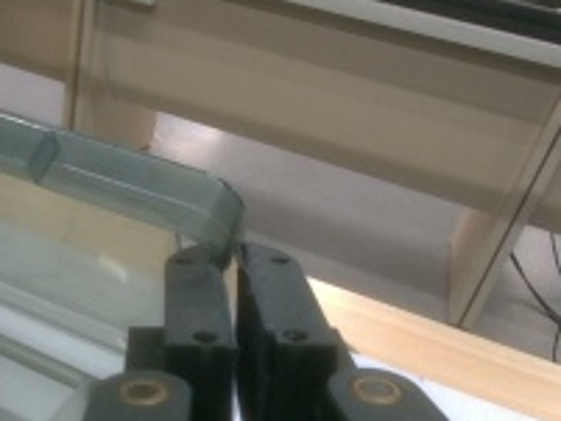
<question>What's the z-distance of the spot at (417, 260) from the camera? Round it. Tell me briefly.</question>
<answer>2.0m from the camera.</answer>
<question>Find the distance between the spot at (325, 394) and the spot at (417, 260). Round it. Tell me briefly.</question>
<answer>Looks like 2.0m.</answer>
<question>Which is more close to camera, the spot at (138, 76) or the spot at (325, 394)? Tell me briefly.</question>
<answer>The spot at (325, 394) is closer to the camera.</answer>
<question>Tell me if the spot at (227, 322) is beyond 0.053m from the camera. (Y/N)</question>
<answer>Y.</answer>
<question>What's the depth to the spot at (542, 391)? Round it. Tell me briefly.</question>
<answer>Maybe 0.4m.</answer>
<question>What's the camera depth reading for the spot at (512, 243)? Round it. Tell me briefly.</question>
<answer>1.6m, roughly.</answer>
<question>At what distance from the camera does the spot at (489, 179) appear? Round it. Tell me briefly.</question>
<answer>I'd say 1.6m.</answer>
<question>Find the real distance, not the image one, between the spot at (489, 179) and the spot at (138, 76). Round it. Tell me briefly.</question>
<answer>Best guess: 0.9m.</answer>
